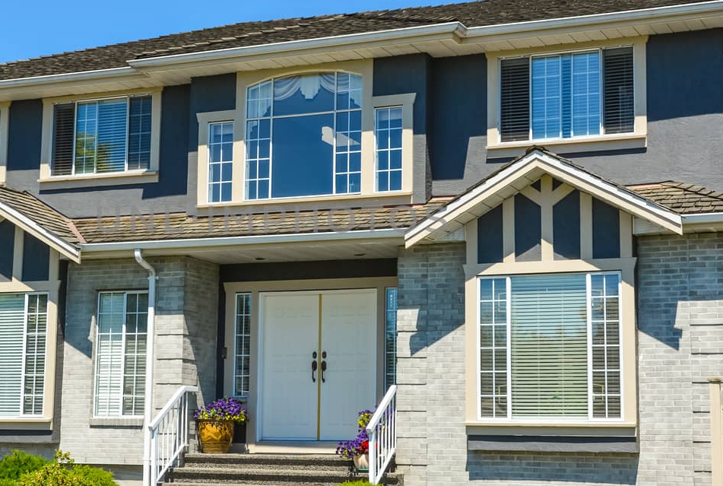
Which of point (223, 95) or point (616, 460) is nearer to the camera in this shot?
point (616, 460)

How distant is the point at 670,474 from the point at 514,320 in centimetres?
265

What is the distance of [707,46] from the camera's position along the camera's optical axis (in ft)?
56.1

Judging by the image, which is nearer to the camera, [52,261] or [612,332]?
[612,332]

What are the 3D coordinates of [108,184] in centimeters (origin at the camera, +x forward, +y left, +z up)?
(1999, 415, 96)

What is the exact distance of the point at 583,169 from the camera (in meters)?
15.5

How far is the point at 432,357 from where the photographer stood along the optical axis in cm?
1670

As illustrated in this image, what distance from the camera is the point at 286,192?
18877 millimetres

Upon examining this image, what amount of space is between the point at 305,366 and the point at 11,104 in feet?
22.5

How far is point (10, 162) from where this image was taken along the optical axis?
20.7 metres

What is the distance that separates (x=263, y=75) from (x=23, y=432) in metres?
6.66

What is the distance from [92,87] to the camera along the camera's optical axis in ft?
65.4

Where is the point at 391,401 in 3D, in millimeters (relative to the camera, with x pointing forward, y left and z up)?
(17210, -405, -2189)

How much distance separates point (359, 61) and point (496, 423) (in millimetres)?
5939

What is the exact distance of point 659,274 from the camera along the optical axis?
51.8ft

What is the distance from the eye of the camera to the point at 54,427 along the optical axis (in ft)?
61.2

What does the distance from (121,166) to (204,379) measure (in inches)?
152

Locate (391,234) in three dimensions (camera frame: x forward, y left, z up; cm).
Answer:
(1686, -40, 11)

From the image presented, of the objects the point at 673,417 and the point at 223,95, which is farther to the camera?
the point at 223,95

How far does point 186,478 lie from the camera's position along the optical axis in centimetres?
1763

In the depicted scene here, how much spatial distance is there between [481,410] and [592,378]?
1.48 m
